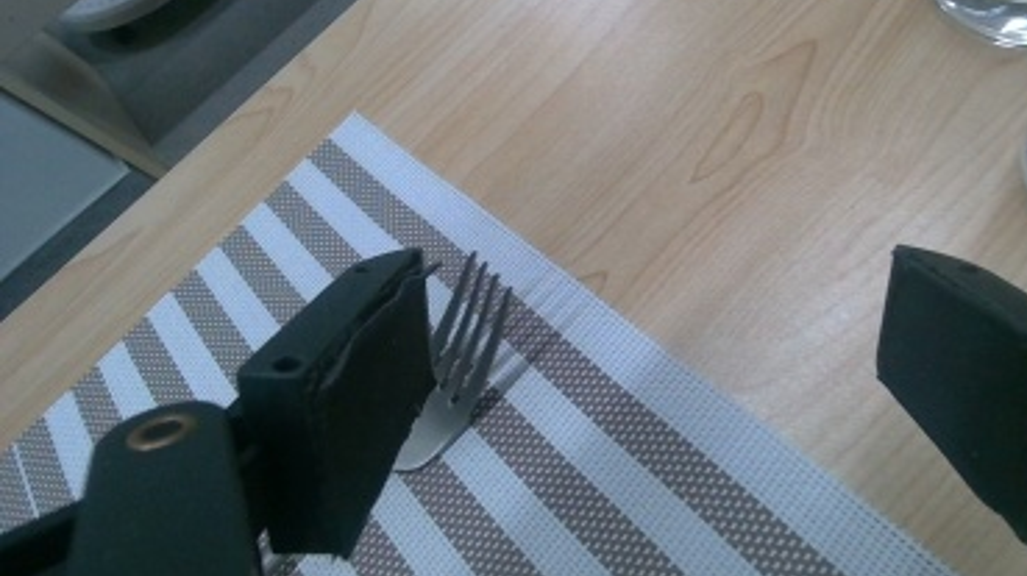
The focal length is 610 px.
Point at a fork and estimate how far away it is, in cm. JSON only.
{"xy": [466, 343], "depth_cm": 17.3}
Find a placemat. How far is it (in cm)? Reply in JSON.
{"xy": [613, 477], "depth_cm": 14.5}
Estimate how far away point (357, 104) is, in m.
0.237
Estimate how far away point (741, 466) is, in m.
0.139
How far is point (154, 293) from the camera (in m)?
0.219
